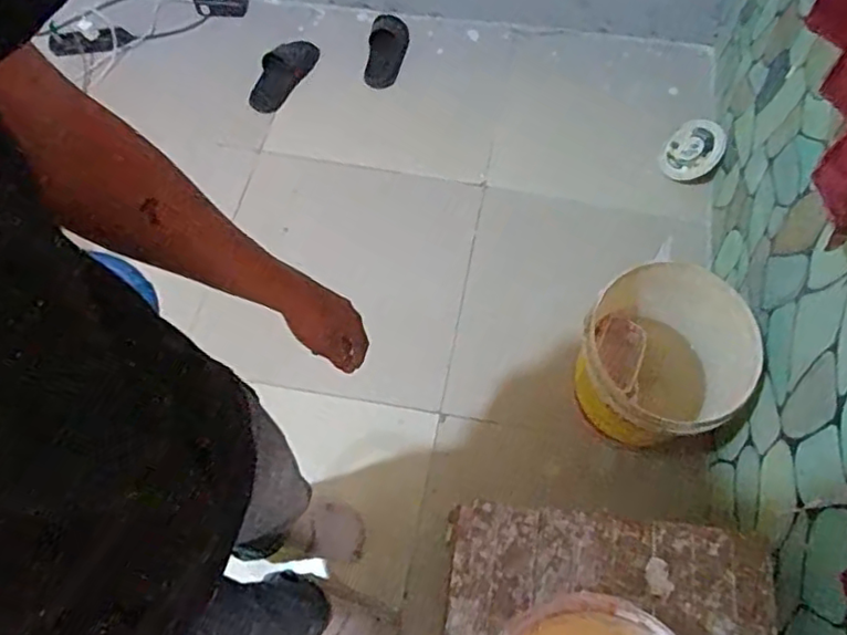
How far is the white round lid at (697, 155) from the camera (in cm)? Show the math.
Edges: (662, 151), (725, 151)
Actual size ~ 16.9 cm
Size in pixels = 725 - 662 = 63 px
Focal length ~ 640 px
Distance from the camera = focal length * actual size / size in pixels = 640 * 16.9 / 63 = 171.7 cm
